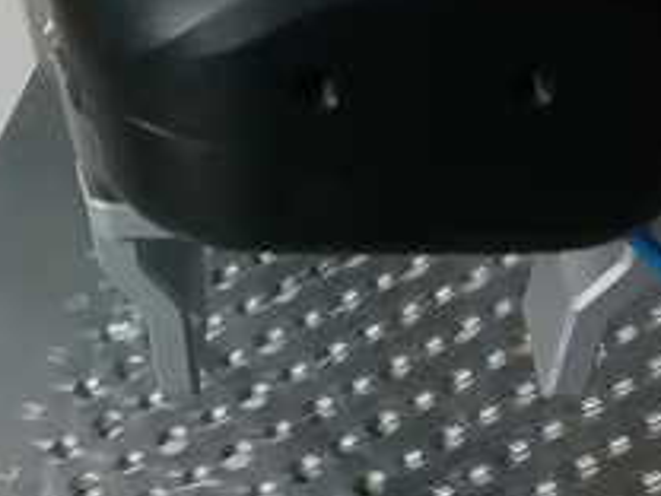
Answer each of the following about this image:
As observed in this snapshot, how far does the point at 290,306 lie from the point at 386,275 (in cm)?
3.4

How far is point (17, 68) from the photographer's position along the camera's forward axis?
372 mm

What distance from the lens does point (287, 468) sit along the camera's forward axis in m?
0.280

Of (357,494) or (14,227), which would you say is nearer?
(357,494)

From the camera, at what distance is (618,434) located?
0.296 metres

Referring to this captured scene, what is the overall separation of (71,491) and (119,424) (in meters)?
0.024

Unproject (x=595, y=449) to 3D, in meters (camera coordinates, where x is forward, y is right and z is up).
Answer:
(0.292, 0.080, -0.061)

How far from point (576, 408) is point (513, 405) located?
2.0 centimetres

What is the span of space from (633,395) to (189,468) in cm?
14.0

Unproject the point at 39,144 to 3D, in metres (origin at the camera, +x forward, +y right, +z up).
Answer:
(0.341, -0.103, 0.036)

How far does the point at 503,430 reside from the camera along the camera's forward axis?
0.293 metres

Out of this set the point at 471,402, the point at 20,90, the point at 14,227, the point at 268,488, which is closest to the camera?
the point at 268,488

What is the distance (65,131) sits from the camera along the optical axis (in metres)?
0.346

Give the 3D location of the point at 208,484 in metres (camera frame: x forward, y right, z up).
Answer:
(0.276, -0.036, -0.069)

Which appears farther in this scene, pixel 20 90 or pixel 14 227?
pixel 20 90

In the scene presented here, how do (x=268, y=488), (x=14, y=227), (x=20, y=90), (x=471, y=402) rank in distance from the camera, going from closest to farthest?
1. (x=268, y=488)
2. (x=471, y=402)
3. (x=14, y=227)
4. (x=20, y=90)

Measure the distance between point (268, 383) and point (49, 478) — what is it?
0.071 metres

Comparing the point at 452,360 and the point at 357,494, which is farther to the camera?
the point at 452,360

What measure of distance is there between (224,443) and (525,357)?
3.93 inches

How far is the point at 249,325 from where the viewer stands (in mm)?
307

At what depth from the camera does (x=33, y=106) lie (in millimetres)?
351

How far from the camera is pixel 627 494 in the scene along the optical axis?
285 millimetres

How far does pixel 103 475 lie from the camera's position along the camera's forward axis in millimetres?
275
